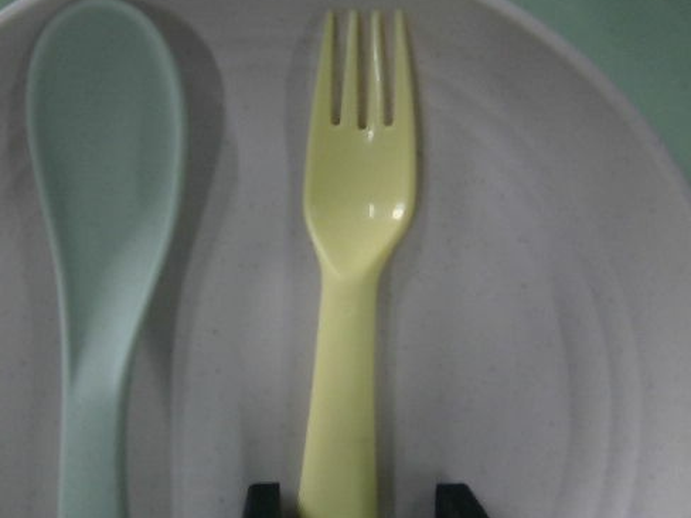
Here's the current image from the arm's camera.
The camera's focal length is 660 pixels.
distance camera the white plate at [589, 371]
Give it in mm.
The depth is 147 mm.
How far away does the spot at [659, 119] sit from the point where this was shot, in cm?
Roughly 15.7 cm from the viewpoint.
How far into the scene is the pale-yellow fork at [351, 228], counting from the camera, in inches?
Around 5.9 in.
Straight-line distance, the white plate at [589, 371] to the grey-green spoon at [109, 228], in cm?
~11.3 cm
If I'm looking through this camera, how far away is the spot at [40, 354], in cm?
Estimated at 15.4 cm.
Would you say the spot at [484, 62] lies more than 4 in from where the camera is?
Yes
